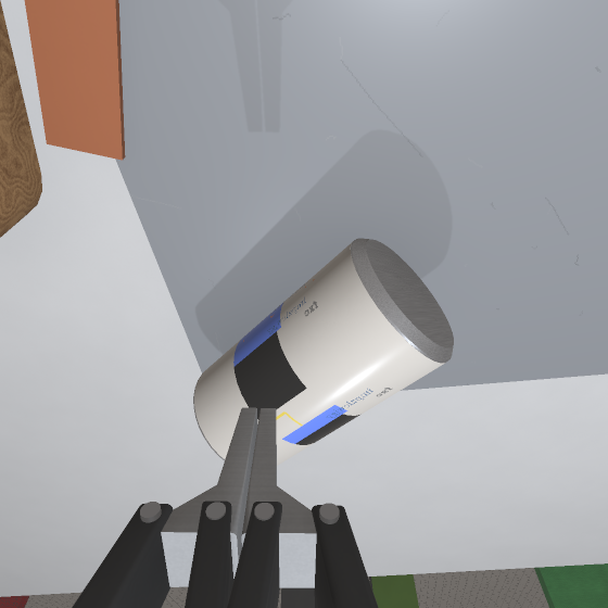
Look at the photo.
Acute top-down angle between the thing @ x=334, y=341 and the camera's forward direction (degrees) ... 43 deg
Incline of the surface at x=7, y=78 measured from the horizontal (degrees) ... 90 deg
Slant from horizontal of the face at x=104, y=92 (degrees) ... 0 deg
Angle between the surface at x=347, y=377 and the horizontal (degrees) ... 14 deg
